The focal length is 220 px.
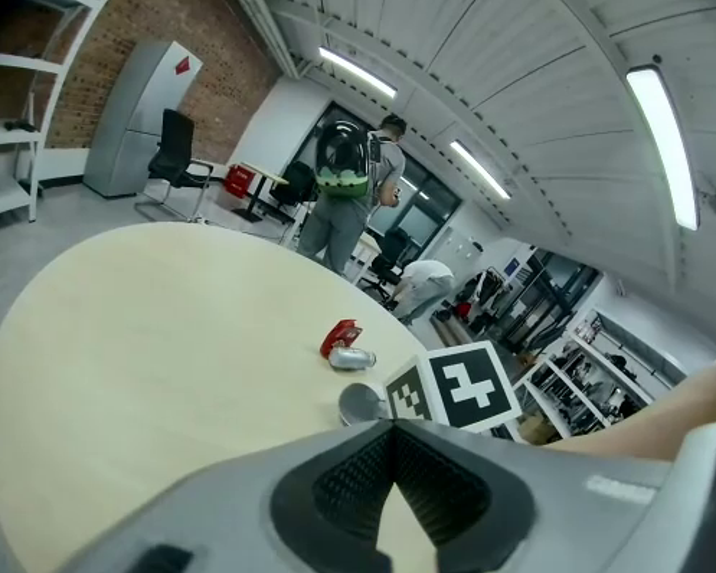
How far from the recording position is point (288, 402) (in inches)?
11.22

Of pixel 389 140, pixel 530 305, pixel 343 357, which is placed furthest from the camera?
pixel 530 305

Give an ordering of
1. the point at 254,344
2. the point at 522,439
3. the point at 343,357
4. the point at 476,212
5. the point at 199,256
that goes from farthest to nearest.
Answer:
the point at 476,212 > the point at 522,439 > the point at 199,256 > the point at 343,357 > the point at 254,344

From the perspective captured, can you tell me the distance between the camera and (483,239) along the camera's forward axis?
4604 millimetres

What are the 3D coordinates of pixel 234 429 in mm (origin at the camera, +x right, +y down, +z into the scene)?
(-150, 161, 207)

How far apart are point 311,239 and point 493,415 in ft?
5.984

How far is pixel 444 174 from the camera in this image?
4226 millimetres

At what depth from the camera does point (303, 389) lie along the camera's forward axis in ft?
1.051

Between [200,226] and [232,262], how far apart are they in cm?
18.8

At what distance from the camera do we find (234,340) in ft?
1.070

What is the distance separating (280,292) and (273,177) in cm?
302.9

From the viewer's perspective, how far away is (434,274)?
2.418 m

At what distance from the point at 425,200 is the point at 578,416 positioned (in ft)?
16.168

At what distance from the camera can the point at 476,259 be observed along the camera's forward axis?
4.333m

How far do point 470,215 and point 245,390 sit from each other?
529.6 centimetres

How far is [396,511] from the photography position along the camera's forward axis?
197 mm

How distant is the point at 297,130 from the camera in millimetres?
3912

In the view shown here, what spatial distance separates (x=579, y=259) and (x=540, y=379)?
2.045 m

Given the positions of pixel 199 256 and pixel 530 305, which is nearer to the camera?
pixel 199 256

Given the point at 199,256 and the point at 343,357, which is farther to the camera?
the point at 199,256

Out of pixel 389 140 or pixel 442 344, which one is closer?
pixel 389 140

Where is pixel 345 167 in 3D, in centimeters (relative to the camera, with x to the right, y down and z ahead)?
(-8.3, -66.5, 116.3)

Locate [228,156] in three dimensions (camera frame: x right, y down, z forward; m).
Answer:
(-2.646, -2.662, 3.873)
